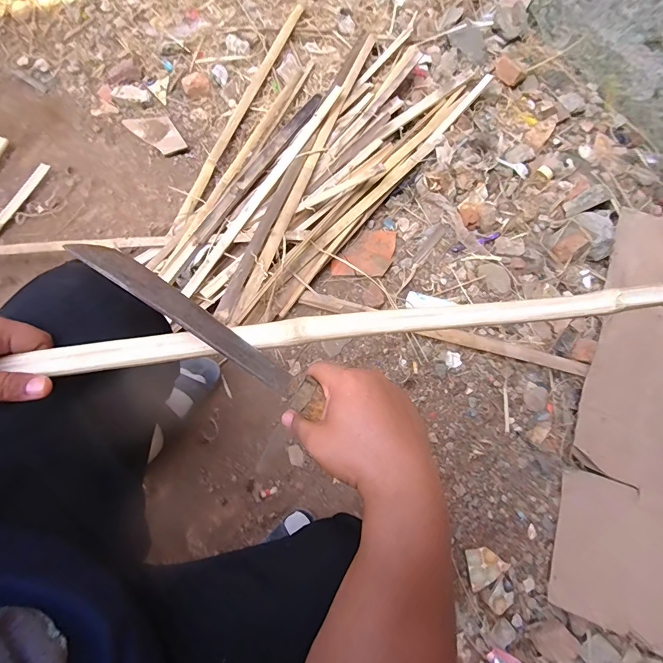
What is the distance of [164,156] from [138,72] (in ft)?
0.857

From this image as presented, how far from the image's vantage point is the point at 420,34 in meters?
1.091

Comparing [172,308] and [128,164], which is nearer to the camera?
[172,308]

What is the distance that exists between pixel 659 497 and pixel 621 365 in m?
0.252

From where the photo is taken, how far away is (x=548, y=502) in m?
0.753

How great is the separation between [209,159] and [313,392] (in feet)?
2.670

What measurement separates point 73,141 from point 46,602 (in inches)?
41.10

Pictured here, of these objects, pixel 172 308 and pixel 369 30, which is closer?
pixel 172 308

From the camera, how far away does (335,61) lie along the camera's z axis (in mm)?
1048

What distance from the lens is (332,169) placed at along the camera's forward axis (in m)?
0.898

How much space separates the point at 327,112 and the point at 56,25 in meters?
0.830

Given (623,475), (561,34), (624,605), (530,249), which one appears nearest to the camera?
(624,605)

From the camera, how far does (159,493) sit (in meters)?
0.711

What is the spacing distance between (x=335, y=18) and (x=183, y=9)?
0.431 metres

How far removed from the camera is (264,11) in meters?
1.089

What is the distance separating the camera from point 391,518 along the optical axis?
25.5cm

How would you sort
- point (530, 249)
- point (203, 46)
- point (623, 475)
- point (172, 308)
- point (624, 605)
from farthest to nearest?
point (203, 46)
point (530, 249)
point (623, 475)
point (624, 605)
point (172, 308)

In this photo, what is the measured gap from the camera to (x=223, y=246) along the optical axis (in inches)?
31.61

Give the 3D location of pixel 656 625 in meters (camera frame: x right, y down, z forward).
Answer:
(0.540, 0.489, 0.638)

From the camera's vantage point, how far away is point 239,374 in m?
0.794

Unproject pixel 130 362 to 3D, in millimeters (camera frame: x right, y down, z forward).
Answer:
(-171, 26, 326)

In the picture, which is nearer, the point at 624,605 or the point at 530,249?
the point at 624,605

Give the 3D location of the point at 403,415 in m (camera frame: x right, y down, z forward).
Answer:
(0.055, 0.064, 0.293)
